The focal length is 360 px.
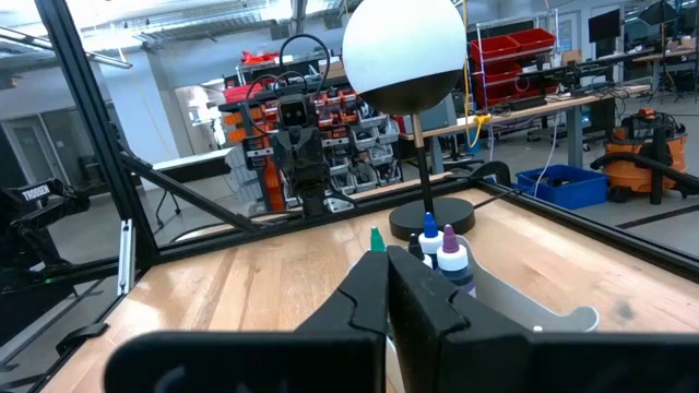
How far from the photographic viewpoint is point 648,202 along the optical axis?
7.440ft

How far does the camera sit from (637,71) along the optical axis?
156.99 inches

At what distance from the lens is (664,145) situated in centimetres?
218.0

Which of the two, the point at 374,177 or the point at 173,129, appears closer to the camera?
the point at 374,177

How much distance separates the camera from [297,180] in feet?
2.40

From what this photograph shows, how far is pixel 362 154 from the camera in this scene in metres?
2.24

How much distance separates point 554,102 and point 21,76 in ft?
17.90

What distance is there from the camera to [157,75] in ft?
14.55

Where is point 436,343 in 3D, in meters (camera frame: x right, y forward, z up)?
(0.015, 0.062, -0.026)

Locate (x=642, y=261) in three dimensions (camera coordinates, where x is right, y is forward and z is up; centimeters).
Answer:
(34.4, 41.2, -7.5)

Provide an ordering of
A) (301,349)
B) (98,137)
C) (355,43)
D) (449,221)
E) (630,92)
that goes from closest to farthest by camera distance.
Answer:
(301,349) → (355,43) → (449,221) → (98,137) → (630,92)

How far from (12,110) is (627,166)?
5990mm

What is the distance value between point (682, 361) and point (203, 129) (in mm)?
5113

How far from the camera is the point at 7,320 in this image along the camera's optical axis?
207.9cm

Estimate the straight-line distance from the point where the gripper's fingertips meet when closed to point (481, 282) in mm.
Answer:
301

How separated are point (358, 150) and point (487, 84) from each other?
2558mm

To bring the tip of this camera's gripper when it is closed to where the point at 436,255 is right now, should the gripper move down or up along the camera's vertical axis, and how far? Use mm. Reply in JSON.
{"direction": "down", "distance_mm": 39}

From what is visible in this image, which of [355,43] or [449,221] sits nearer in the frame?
[355,43]

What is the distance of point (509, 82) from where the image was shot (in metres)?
3.95

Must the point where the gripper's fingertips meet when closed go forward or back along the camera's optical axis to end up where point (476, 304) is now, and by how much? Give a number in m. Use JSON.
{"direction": "back", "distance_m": 0.041}

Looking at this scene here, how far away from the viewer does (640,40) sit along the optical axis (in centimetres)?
392.8

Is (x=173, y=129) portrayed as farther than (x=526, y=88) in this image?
Yes

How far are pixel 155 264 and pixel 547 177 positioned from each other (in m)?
2.66

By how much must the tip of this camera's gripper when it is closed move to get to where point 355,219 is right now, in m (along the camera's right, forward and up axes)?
(-0.001, 0.636, -0.029)

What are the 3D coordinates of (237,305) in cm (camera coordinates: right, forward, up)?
(-16.3, 50.6, -15.5)

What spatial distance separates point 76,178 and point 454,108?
4.69 metres

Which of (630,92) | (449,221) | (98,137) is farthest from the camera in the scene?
(630,92)
